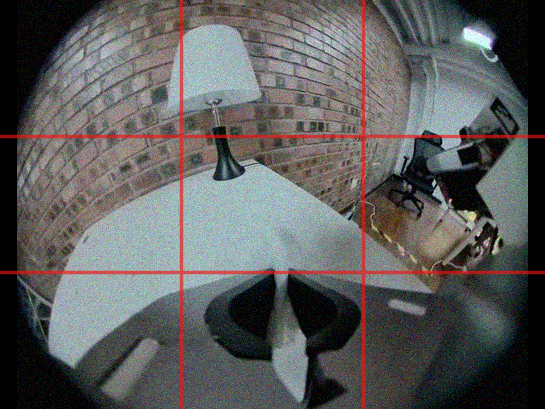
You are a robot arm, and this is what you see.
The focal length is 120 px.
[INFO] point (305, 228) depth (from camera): 17 cm
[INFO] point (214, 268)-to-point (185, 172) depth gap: 23 cm
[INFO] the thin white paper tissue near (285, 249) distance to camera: 14 cm
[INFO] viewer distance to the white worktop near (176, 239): 16 cm
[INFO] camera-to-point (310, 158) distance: 61 cm
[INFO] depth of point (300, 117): 45 cm
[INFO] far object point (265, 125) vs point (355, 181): point (355, 181)
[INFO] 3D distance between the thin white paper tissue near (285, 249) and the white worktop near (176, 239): 17 cm
